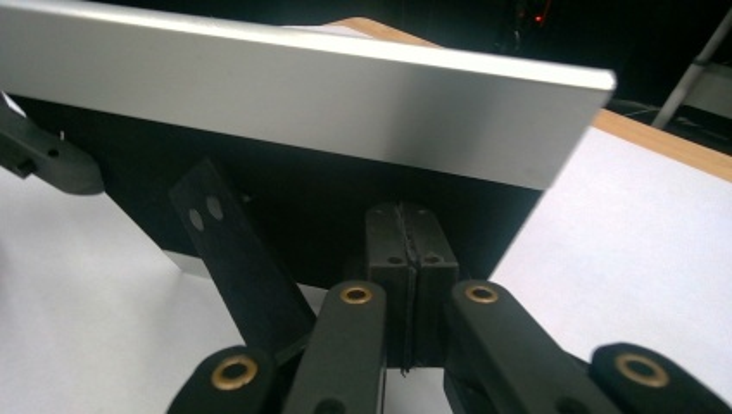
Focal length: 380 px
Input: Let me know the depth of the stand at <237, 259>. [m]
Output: Roughly 0.105 m.
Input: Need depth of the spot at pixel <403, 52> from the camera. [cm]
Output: Roughly 8.6 cm.
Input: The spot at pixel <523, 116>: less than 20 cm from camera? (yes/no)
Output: Yes.
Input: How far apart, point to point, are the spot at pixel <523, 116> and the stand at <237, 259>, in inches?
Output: Roughly 3.2 in.
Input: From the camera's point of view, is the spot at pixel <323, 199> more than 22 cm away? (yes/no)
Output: No.
